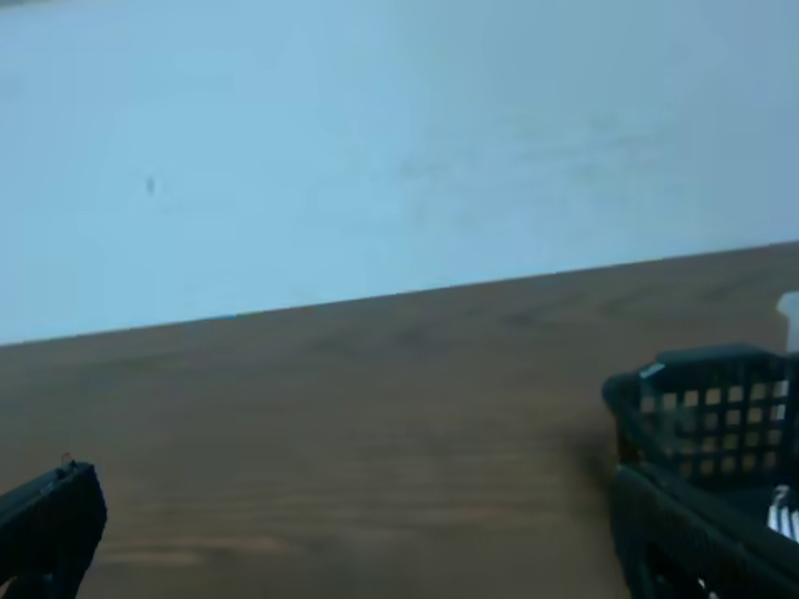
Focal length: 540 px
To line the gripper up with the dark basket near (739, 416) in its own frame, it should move 8.5 in to the right and 4.5 in down.
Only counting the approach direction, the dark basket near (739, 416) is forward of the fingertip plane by 6.5 in.
